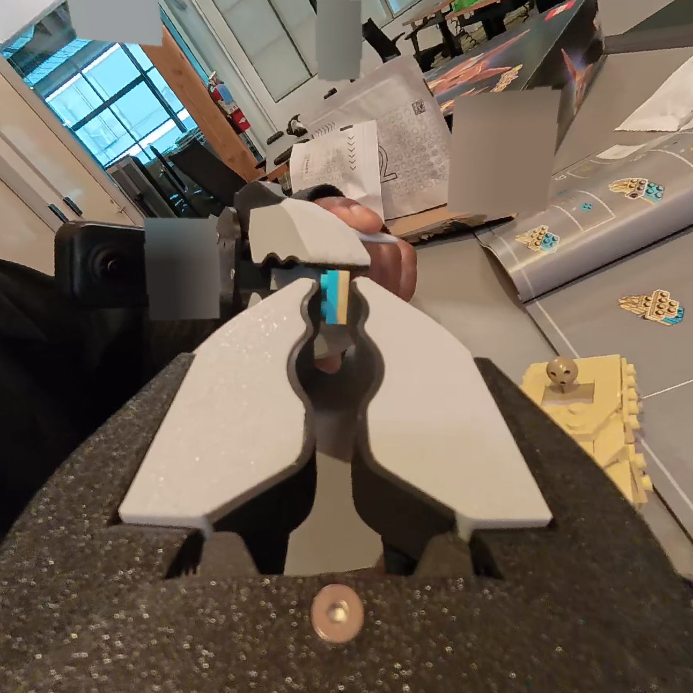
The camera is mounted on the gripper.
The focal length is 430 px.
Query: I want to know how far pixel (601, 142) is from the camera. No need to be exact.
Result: approximately 37 cm
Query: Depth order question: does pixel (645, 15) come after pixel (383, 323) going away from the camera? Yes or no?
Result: yes
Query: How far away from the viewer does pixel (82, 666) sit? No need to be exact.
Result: approximately 5 cm
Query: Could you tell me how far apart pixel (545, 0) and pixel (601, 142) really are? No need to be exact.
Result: approximately 314 cm
